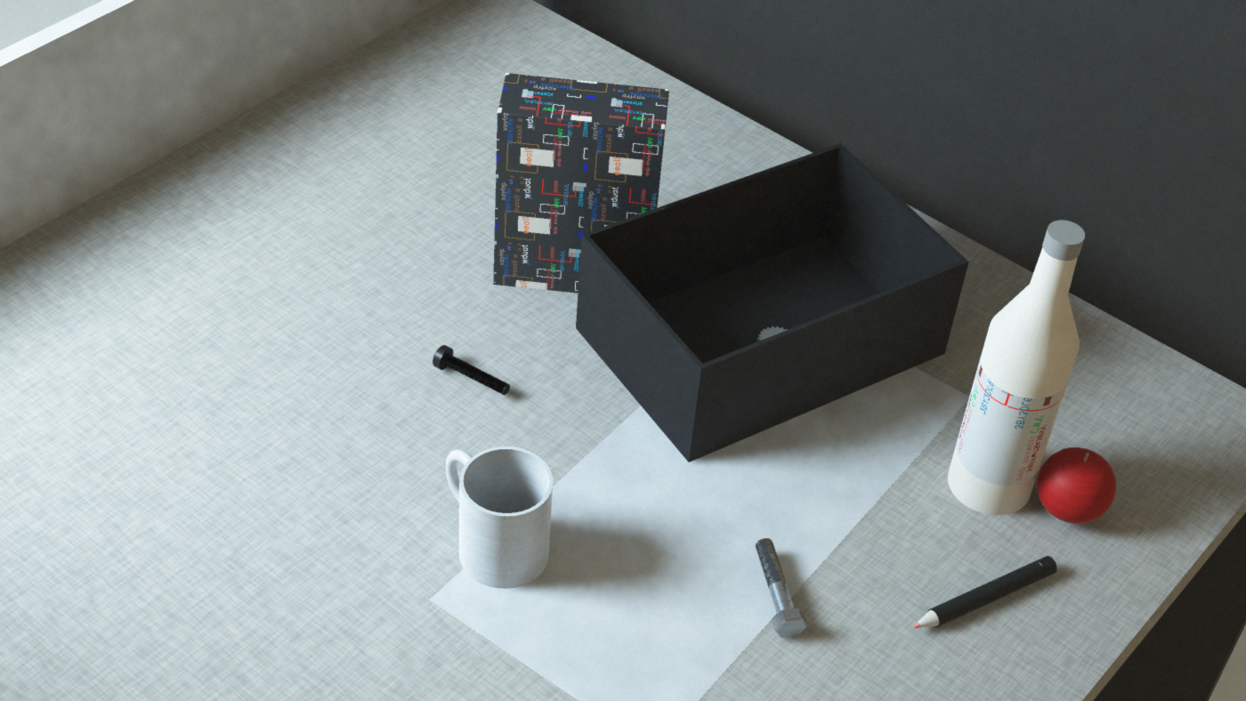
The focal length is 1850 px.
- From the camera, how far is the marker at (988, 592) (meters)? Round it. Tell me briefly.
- The depth of the marker at (988, 592) is 1.6 m.
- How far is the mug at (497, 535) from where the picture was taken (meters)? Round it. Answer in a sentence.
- From where the picture was taken, the mug at (497, 535) is about 1.5 m away.
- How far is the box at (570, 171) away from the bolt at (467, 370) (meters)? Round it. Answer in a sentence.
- Between the box at (570, 171) and the bolt at (467, 370), the distance is 0.2 m.
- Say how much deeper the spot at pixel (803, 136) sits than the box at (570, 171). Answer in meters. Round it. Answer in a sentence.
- The camera's distance to the spot at pixel (803, 136) is greater than its distance to the box at (570, 171) by 0.4 m.
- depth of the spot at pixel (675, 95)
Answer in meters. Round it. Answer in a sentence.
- The spot at pixel (675, 95) is at a depth of 2.1 m.
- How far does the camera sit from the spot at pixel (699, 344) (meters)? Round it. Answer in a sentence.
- The distance between the lens and the spot at pixel (699, 344) is 1.8 m.
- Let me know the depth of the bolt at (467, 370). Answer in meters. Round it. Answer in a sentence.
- From the lens, the bolt at (467, 370) is about 1.7 m away.
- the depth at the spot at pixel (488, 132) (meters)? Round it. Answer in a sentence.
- The spot at pixel (488, 132) is at a depth of 2.0 m.
